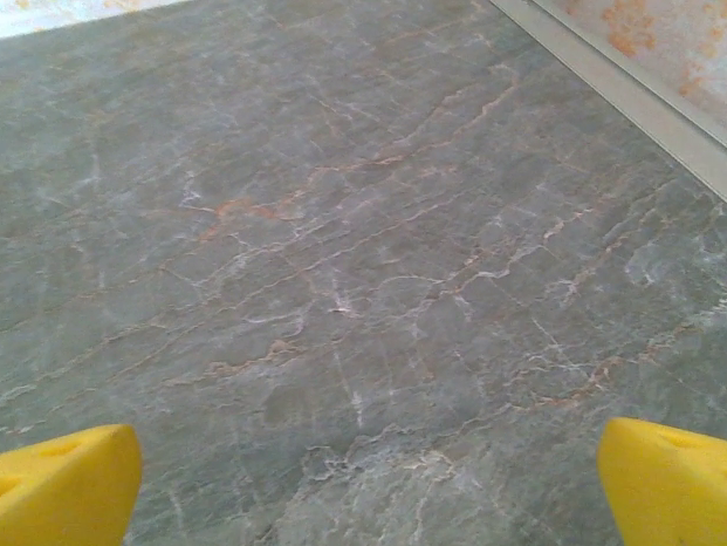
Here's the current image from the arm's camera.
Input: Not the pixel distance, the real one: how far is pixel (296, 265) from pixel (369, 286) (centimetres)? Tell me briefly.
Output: The distance from pixel (296, 265) to pixel (369, 286) is 3cm.
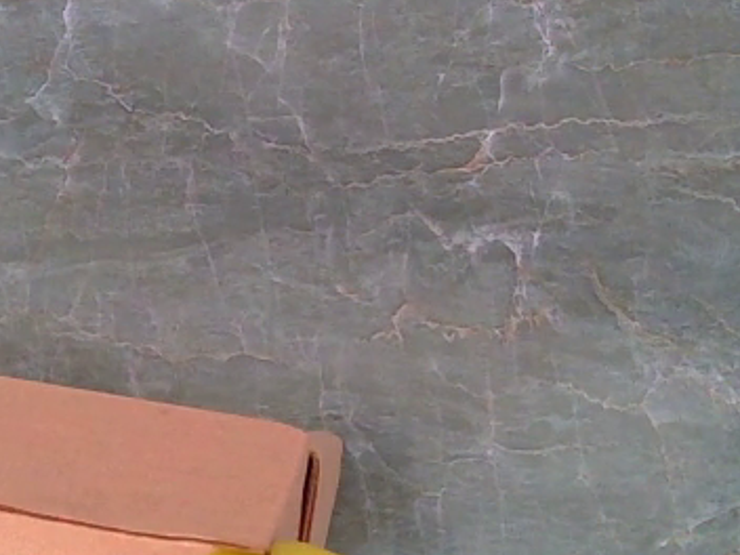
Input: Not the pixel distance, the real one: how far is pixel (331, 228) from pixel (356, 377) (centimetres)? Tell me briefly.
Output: The distance from pixel (331, 228) to pixel (356, 377) is 4cm.
